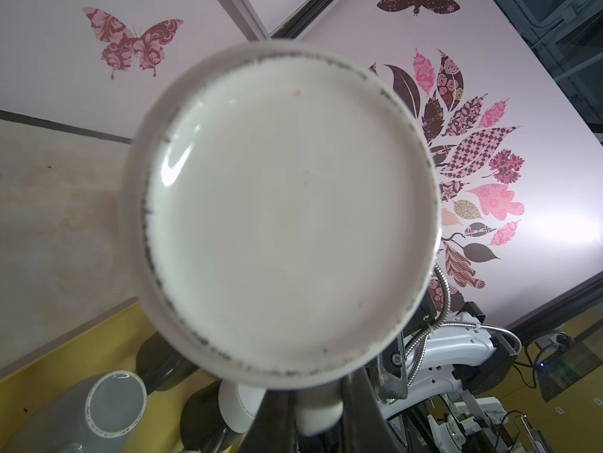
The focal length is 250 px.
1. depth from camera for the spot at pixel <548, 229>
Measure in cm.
64.9 cm
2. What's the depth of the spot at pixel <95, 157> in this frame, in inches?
21.1 in
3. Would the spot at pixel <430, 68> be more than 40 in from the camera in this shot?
no
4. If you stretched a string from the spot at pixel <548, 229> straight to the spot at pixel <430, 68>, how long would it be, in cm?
52.1 cm
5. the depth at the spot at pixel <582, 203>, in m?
0.622 m
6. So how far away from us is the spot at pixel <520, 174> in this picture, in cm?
65.0 cm
